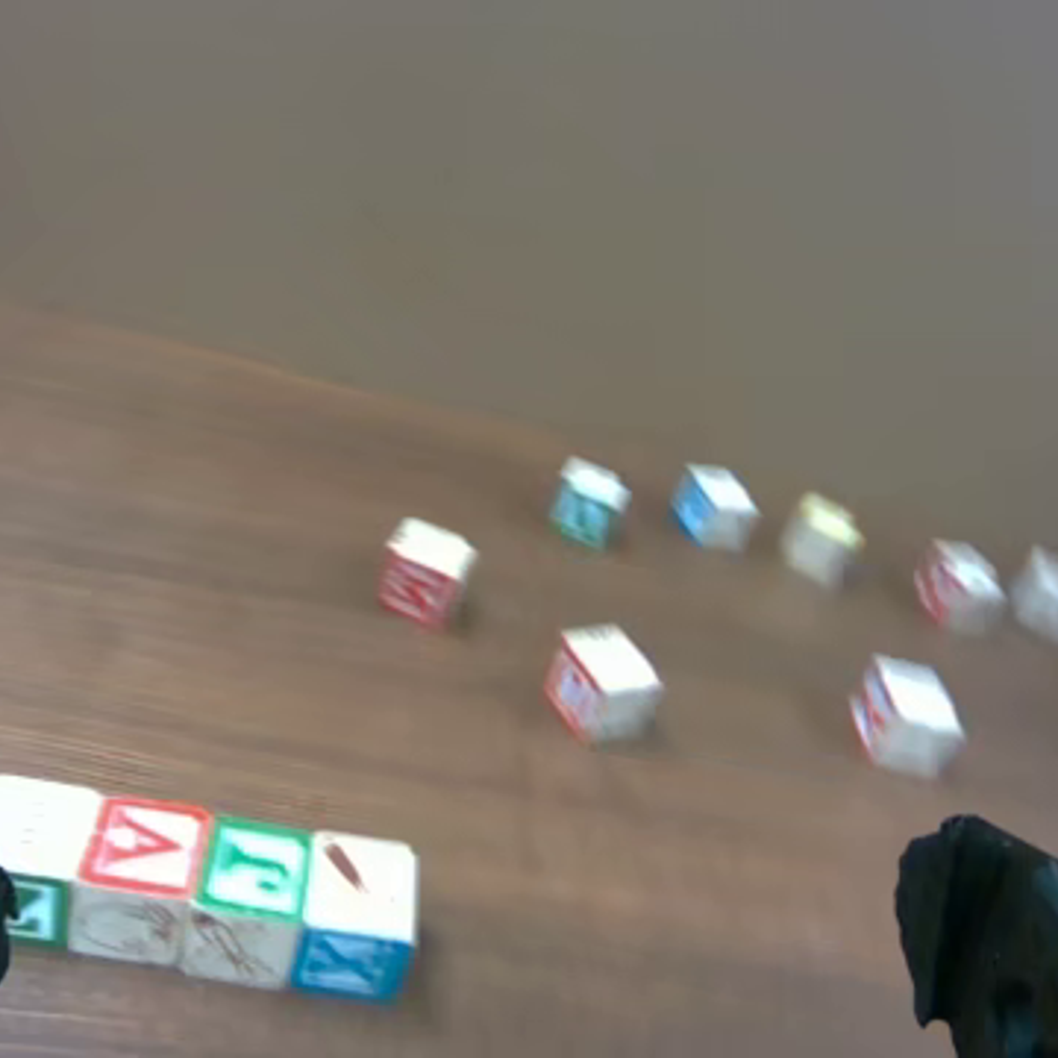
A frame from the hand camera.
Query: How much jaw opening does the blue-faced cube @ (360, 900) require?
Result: 0.030 m
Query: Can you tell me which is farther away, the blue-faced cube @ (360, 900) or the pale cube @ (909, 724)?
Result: the pale cube
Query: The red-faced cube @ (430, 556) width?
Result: 0.034 m
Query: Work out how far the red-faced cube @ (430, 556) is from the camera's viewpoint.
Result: 0.412 m
